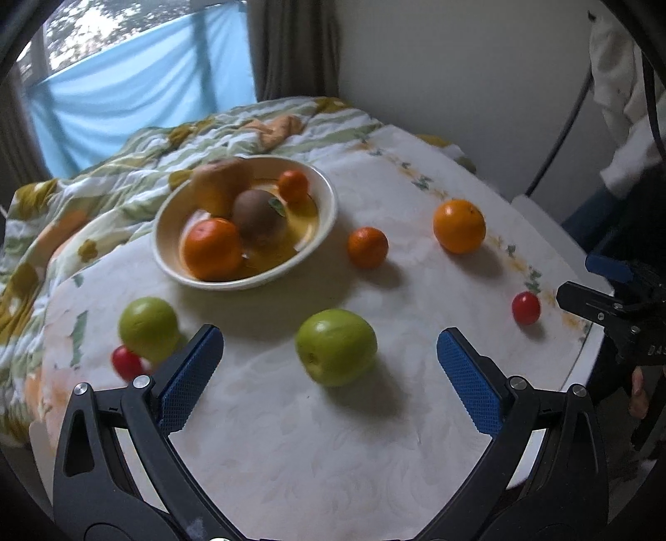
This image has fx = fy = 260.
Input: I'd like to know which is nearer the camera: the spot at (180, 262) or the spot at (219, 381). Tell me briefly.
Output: Going with the spot at (219, 381).
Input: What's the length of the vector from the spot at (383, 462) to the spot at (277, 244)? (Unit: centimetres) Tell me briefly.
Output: Somewhere around 19.7 cm.
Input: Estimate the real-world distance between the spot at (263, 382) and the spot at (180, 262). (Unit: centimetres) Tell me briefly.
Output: About 14.5 cm.
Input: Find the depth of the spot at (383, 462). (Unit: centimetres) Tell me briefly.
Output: 13.0 cm, roughly.
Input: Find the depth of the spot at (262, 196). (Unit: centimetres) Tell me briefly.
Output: 22.5 cm or so.
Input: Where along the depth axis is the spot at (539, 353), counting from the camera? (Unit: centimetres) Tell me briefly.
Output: Around 17.2 cm.
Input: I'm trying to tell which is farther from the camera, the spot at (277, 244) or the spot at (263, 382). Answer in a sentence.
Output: The more distant is the spot at (277, 244).
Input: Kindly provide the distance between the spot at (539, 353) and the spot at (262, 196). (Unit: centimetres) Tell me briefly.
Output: 30.7 cm
